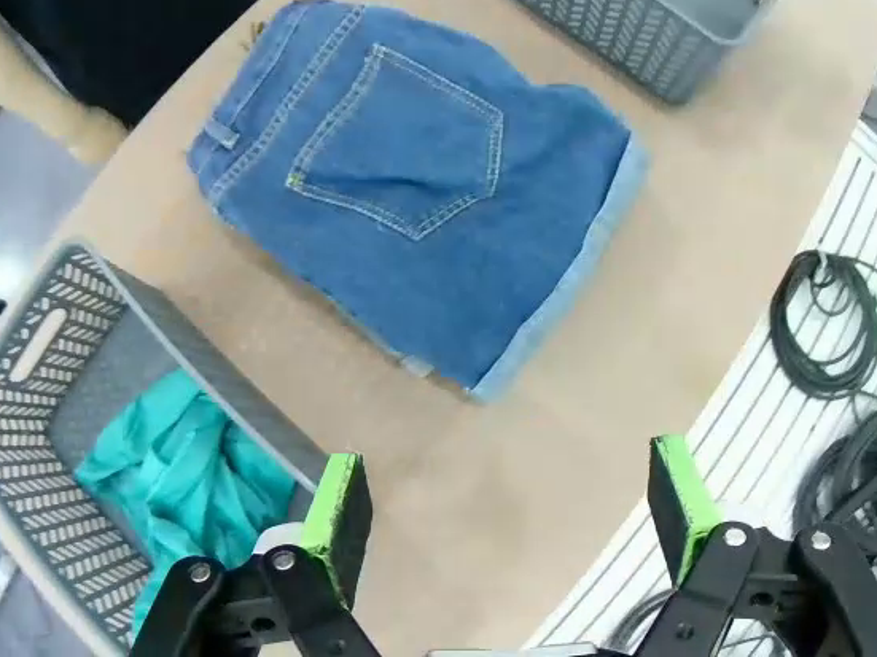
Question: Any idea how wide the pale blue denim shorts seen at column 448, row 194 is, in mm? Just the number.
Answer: 213

